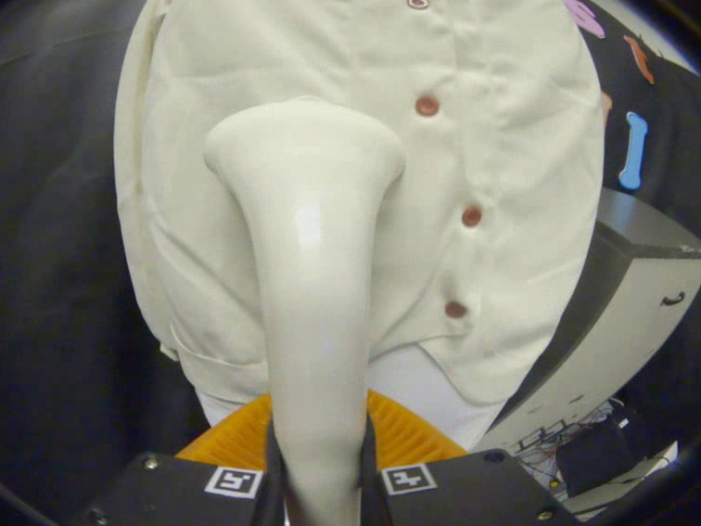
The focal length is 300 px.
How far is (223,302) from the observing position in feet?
0.664

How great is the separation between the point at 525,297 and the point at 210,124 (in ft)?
0.877

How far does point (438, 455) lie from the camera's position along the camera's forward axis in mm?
79

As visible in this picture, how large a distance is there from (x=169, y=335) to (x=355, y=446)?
0.217 m

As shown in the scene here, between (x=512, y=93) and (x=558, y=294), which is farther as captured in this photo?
(x=558, y=294)

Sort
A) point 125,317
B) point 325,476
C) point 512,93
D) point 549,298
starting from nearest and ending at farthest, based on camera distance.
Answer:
1. point 325,476
2. point 512,93
3. point 549,298
4. point 125,317

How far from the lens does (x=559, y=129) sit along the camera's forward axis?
16.6 centimetres

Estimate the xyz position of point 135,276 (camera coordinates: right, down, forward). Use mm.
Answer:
(-182, 13, 212)

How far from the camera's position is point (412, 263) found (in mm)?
198

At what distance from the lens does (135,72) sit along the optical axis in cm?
13.5

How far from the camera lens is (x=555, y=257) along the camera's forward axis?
0.680ft

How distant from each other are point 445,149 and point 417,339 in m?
0.157

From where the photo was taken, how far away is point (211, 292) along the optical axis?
198 mm

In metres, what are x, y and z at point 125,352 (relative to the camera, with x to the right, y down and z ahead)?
(-0.302, 0.139, 0.311)

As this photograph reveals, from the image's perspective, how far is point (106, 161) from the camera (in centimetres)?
25.1

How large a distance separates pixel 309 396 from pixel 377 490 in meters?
0.042

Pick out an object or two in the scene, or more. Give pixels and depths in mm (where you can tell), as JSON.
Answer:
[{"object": "glossy cream garment steamer", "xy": [311, 230]}, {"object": "dark box", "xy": [593, 453]}, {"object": "cream short-sleeved shirt", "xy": [301, 44], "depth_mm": 135}, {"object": "grey-and-white cabinet", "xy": [640, 295]}, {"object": "white garment", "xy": [417, 388], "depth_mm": 249}]

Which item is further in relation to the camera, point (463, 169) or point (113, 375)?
point (113, 375)
